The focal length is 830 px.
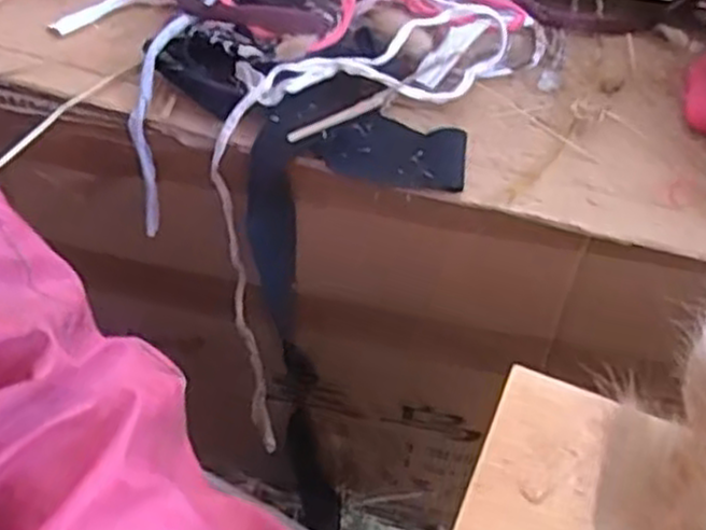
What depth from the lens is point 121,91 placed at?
47.1cm

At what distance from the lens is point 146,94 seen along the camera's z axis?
46.4cm

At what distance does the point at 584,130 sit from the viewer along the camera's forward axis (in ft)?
1.484

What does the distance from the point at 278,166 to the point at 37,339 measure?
219mm

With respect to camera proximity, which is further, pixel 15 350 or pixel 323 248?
pixel 323 248

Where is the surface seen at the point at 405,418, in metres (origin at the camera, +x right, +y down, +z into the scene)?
(0.042, 0.120, 0.670)

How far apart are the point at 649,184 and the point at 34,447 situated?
12.45 inches

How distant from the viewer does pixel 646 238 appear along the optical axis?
0.405m

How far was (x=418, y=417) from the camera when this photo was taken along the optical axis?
2.180 ft

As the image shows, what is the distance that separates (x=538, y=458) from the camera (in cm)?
37.5

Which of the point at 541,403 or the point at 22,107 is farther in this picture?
the point at 22,107

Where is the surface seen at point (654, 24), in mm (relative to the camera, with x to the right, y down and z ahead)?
(190, -152, 509)

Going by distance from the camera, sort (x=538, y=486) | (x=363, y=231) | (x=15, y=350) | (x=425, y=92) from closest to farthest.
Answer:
(x=15, y=350)
(x=538, y=486)
(x=425, y=92)
(x=363, y=231)

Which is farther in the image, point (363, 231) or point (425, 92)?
point (363, 231)

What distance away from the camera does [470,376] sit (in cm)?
60.0

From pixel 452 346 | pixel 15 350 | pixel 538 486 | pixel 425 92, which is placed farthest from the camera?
pixel 452 346

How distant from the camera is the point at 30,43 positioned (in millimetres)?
494

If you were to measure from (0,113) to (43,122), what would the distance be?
29mm

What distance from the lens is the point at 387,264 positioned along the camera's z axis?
524 mm

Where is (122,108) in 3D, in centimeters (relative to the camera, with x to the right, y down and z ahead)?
(-13.0, -8.9, 46.7)

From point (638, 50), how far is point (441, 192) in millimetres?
179

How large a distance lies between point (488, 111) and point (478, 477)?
0.204m

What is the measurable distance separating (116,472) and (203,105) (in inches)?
9.90
